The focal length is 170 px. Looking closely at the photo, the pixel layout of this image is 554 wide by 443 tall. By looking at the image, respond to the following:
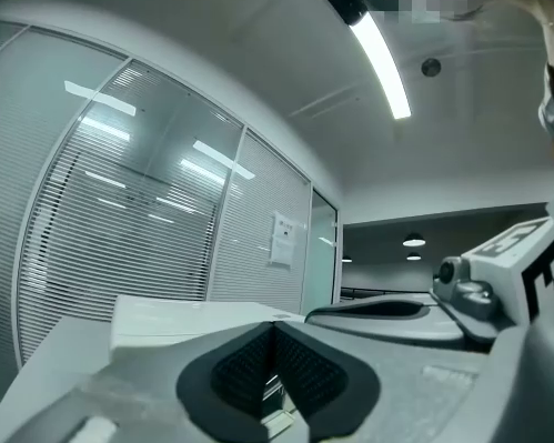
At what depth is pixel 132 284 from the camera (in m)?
0.648

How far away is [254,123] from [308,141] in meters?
0.985

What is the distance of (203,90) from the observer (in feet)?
3.593

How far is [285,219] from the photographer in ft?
5.257

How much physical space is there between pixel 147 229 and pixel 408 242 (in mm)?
4289

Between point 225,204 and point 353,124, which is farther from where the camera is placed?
point 353,124

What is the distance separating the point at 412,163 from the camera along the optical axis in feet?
7.339

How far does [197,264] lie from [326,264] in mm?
1765

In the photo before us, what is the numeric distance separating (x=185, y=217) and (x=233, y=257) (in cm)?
42.0

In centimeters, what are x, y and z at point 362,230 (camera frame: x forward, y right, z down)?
(395.2, 213.2, 19.8)

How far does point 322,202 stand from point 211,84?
188.4 cm

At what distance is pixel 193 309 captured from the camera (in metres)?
0.330

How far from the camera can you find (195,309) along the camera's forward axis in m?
0.338

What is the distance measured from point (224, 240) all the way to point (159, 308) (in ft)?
2.698

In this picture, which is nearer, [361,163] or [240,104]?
[240,104]

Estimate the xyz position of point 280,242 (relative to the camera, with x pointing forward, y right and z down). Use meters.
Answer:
(1.497, 0.031, 0.190)

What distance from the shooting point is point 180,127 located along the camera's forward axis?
3.130ft

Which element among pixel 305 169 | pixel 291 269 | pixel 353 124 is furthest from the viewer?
pixel 353 124

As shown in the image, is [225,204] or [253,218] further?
[253,218]

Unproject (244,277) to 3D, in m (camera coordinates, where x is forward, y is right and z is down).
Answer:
(1.162, -0.233, 0.405)

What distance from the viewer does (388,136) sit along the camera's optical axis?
2.368 m

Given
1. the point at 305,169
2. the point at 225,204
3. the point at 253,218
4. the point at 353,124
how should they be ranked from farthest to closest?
the point at 353,124, the point at 305,169, the point at 253,218, the point at 225,204

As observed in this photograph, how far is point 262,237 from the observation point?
1.351 meters
